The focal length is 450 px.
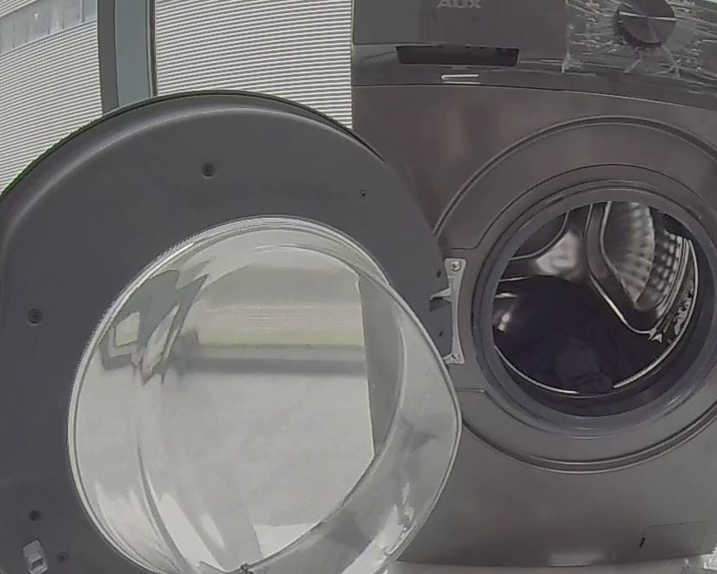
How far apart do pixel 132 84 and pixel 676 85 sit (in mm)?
1311

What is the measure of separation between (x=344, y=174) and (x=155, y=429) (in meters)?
0.225

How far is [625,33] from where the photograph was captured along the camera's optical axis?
37.1cm

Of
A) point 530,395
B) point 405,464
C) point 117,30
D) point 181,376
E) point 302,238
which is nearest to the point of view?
point 181,376

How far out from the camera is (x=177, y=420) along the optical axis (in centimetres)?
29.6

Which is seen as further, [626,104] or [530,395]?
[530,395]

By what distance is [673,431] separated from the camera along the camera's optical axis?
50.0cm

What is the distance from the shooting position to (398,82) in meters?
0.450

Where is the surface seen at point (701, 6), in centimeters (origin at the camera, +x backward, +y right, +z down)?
(-34.8, 33.4, -31.1)

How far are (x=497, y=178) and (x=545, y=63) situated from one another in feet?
0.421

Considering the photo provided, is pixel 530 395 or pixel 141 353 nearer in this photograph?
pixel 141 353

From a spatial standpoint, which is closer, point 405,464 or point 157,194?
point 157,194

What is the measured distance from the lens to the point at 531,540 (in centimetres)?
60.2

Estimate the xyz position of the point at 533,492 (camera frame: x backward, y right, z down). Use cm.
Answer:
(-57.0, 24.4, 29.4)

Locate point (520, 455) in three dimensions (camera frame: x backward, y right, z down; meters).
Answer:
(-0.557, 0.215, 0.229)

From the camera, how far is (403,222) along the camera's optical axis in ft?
1.327

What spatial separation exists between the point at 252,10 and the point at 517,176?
3.639 feet

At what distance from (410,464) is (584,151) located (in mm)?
365

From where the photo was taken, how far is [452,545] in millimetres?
636

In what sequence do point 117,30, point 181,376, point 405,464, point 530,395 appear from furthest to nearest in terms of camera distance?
1. point 117,30
2. point 530,395
3. point 405,464
4. point 181,376

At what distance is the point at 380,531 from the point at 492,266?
30.3 centimetres

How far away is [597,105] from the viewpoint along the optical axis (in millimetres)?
408

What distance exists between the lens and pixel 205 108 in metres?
0.277
